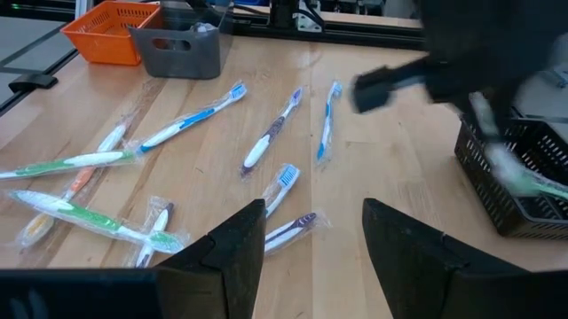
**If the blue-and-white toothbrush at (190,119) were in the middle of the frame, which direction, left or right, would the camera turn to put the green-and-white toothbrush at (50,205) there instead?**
left

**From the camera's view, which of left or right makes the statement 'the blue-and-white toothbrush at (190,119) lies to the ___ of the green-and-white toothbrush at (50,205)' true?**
right

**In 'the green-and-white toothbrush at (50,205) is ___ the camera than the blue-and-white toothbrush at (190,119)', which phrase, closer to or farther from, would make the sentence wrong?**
farther from

